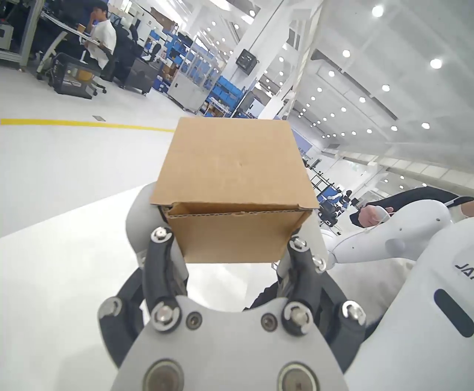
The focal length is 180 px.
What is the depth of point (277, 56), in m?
6.46
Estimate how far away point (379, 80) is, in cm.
518.0
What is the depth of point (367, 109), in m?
6.52
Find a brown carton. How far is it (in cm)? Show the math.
Pixel: (237, 174)
Opposite edges: (153, 190), (313, 190)
Span in pixels = 313 − 153 = 160 px
Real span ≈ 8.5 cm
Depth = focal length × real span ÷ span in pixels = 180 × 8.5 ÷ 160 = 9.6 cm
